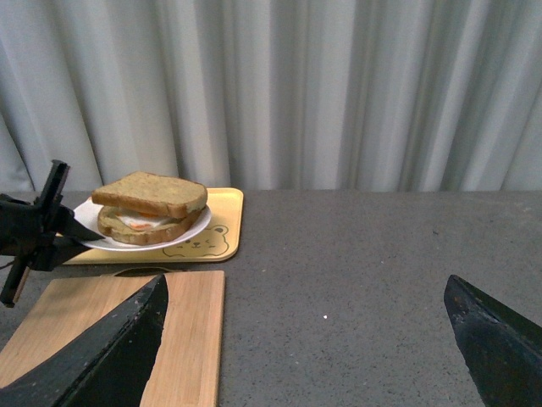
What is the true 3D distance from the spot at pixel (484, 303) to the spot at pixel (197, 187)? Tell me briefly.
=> Somewhere around 49.6 cm.
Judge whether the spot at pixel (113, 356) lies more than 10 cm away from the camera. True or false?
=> False.
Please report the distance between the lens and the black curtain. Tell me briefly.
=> No black curtain in view, so I can't say.
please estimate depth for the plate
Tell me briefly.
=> The depth is 48.7 cm.
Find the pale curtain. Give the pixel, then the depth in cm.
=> (339, 85), 62.7 cm
